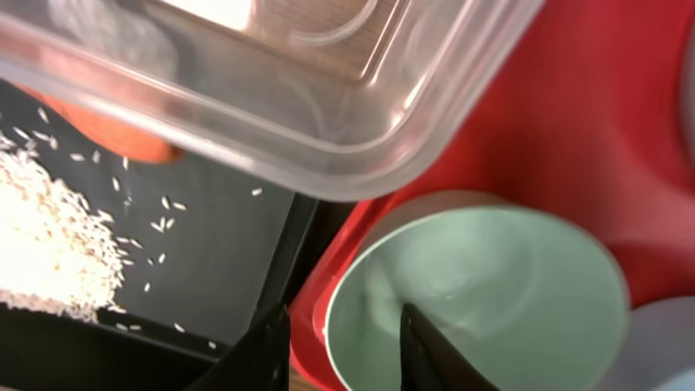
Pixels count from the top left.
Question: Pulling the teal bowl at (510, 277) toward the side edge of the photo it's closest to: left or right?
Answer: right

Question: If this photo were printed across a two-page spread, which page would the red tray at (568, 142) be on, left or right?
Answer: right

